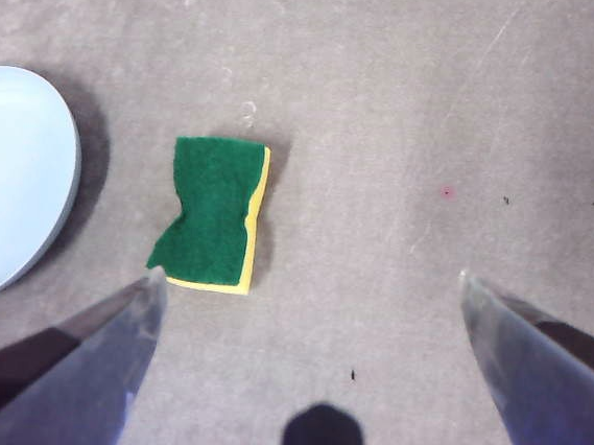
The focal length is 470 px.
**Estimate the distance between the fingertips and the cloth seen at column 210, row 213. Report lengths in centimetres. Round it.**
I'd put it at 20 cm.

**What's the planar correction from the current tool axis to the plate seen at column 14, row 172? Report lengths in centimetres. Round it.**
In the gripper frame, pointing the fingers straight at the plate seen at column 14, row 172 calls for a shift of 25 cm to the left and 5 cm down.

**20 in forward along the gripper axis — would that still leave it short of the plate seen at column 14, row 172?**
nope

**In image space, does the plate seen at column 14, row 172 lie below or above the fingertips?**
In the shot, the plate seen at column 14, row 172 is above the fingertips.

